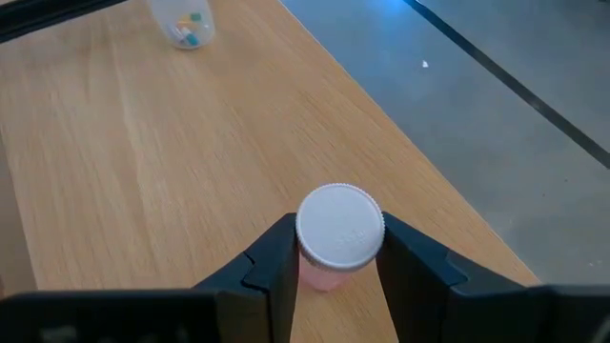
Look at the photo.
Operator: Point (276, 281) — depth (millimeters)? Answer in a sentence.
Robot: The estimated depth of point (276, 281) from the camera is 67 millimeters.
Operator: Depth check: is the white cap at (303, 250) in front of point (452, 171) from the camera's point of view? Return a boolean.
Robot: true
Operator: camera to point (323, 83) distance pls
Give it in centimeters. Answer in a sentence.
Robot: In camera coordinates, point (323, 83) has a depth of 19.1 centimeters.
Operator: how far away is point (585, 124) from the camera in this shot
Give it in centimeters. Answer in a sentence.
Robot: Point (585, 124) lies at roughly 133.8 centimeters from the camera.
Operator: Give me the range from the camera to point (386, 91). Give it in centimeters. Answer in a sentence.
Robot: Point (386, 91) appears at a camera distance of 138.1 centimeters.
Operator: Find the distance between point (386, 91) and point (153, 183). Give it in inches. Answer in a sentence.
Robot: In the real scene, point (386, 91) and point (153, 183) are separated by 53.0 inches, point to point.
